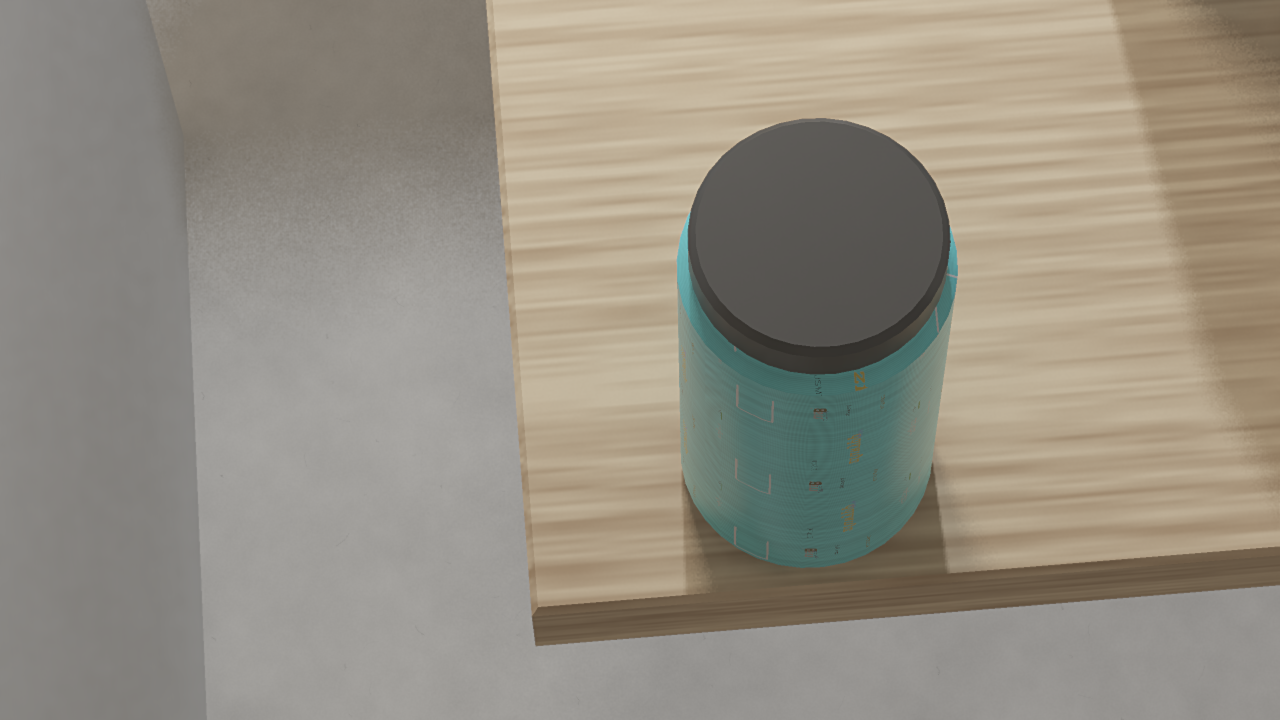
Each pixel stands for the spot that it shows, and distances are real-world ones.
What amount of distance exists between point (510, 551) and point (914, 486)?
2.829 ft

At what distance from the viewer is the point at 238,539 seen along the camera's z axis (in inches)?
76.61

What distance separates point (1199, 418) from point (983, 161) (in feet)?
0.329

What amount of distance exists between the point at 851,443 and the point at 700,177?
0.527 ft

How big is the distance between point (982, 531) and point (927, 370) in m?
0.117

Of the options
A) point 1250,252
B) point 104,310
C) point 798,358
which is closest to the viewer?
point 798,358

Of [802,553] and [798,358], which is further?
[802,553]

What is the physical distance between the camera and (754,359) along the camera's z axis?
3.255 ft

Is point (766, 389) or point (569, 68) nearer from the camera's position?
point (766, 389)

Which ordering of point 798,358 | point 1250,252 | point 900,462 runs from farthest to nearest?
point 1250,252 → point 900,462 → point 798,358

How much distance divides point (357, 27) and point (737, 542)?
0.987m

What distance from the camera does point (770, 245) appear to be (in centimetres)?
98.6

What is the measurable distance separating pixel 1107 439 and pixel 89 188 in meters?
0.606

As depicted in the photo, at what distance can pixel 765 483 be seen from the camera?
1055 millimetres

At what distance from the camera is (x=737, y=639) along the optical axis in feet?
6.305

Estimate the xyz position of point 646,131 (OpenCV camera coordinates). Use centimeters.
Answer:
(0.2, -6.7, 116.9)

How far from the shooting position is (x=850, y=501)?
1065 millimetres

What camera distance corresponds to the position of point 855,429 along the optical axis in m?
1.017

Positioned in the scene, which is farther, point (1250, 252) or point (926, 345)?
point (1250, 252)

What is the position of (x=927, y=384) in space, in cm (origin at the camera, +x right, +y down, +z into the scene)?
(7.4, 0.6, 102.4)

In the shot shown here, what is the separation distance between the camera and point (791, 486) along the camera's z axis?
3.452 feet

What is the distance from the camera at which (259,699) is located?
1.914 metres

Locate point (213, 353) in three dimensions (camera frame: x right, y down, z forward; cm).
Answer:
(-21.3, -0.3, 198.4)
